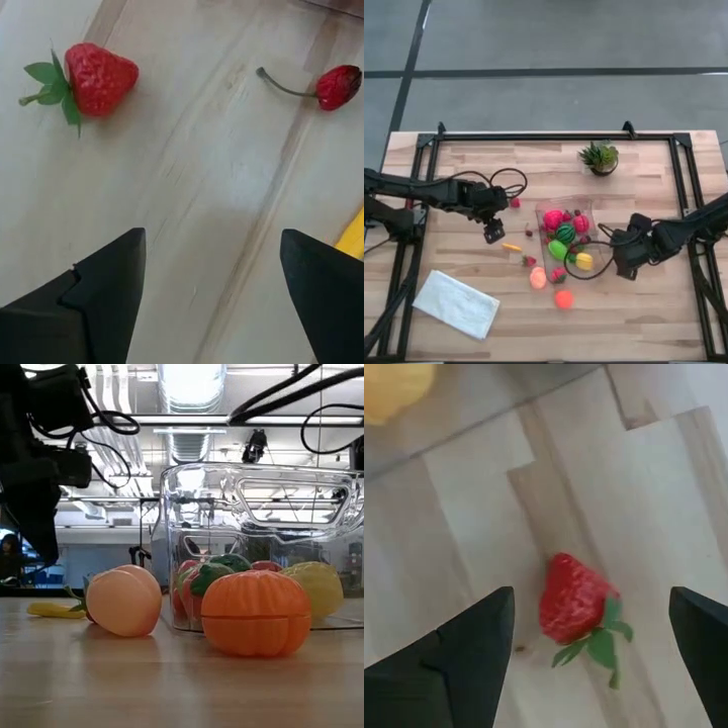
Specify the displacement of the fingertips to the strawberry at (x=573, y=609), resolved along the gripper's left-right, up-down and forward-back axes. I need it in mm. Reply in plain English.
Answer: The move is 9 mm to the left, 7 mm down and 6 mm forward.
